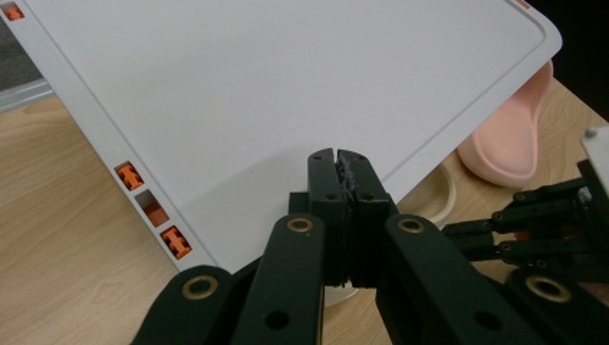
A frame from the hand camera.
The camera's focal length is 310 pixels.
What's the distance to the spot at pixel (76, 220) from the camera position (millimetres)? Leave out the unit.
248
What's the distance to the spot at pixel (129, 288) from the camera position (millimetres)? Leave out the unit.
234
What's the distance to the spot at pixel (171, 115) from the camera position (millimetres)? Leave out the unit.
114
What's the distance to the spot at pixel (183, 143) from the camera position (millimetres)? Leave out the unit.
109
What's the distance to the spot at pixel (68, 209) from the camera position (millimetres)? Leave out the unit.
251
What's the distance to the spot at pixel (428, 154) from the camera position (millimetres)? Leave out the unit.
125
